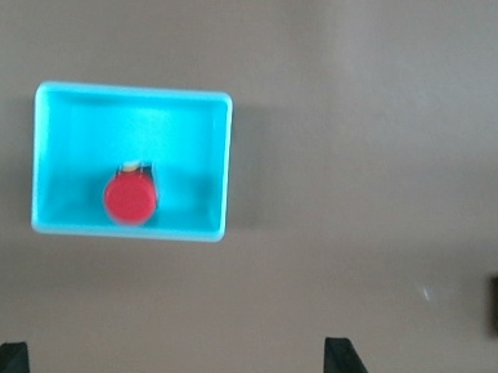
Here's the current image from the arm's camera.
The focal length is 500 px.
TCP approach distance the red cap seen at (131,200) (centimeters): 20
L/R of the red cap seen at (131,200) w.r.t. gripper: left
